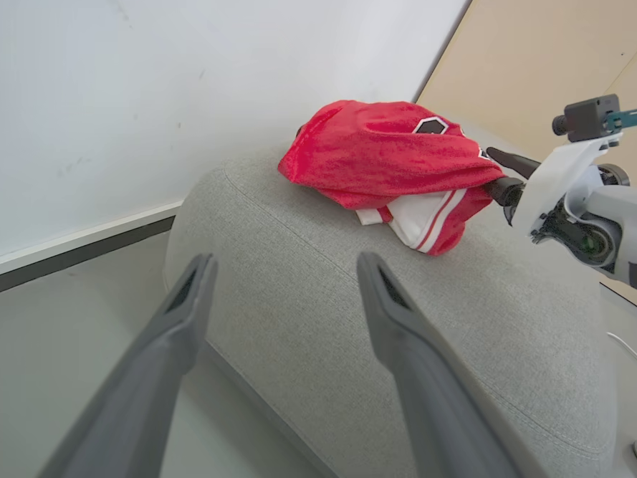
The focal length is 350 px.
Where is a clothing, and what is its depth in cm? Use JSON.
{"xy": [384, 156], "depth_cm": 34.6}
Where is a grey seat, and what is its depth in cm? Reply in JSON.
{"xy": [505, 294], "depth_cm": 37.8}
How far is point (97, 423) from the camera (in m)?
0.059
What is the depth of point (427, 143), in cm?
34.2
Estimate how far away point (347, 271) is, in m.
0.374
